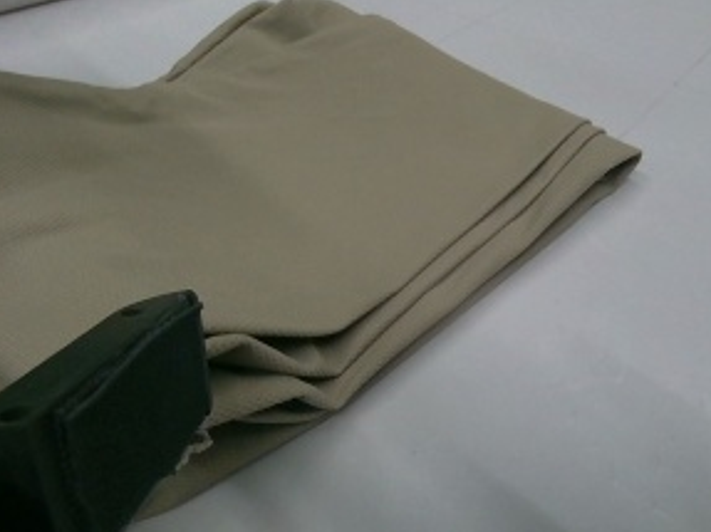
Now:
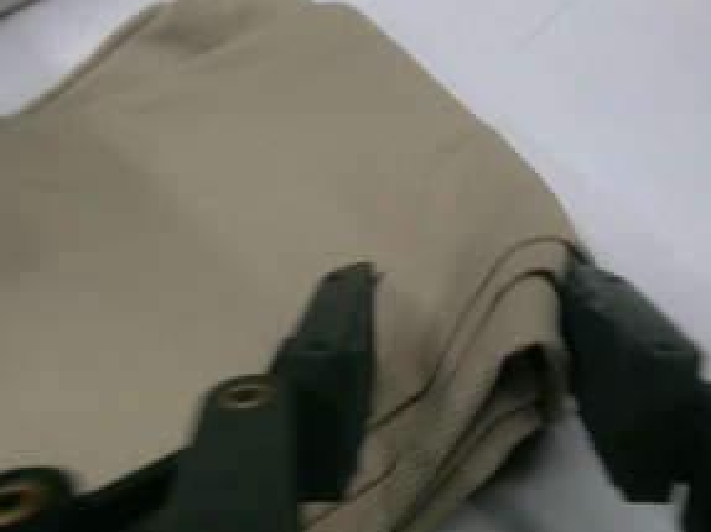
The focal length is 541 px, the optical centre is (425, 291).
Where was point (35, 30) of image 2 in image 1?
[49, 20]
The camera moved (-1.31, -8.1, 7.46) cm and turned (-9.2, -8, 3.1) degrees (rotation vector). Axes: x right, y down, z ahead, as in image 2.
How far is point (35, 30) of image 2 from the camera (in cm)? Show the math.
Match in image 1: (49, 20)
Lens distortion: small
Corrected for the turn = (49, 20) rotated by (9.2, 8, -3.1) degrees = (108, -49)
Parallax in y = -49 - 30 = -79 px
Pixels from centre = -49 - 291 = -340 px
Depth = (focal length * move down - pixels from centre * move ahead) / parallax = (541 * (-8.1) - (-340) * 7.46) / (-79) = (-4382.1 - (-2536.4)) / (-79) = -1845.7 / (-79) = 23.4 cm
